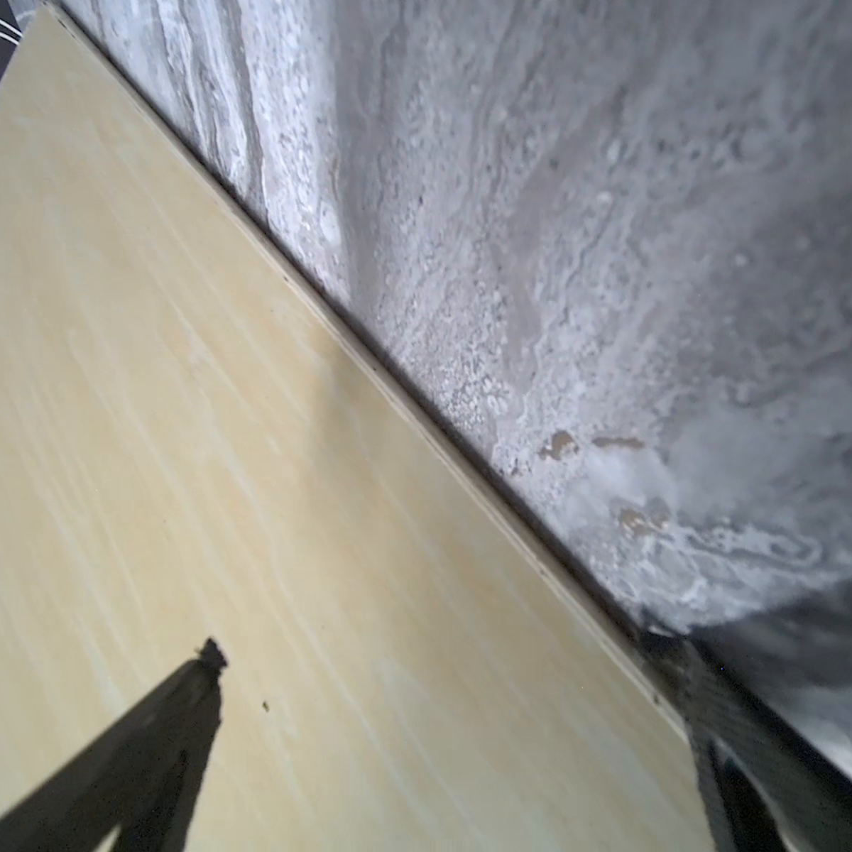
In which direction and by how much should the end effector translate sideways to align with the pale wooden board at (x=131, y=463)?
left by 0.138 m
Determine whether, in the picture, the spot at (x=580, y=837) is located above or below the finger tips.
below
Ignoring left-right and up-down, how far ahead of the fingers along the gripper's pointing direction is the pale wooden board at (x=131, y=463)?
0.110 m
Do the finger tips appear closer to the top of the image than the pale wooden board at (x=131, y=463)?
no
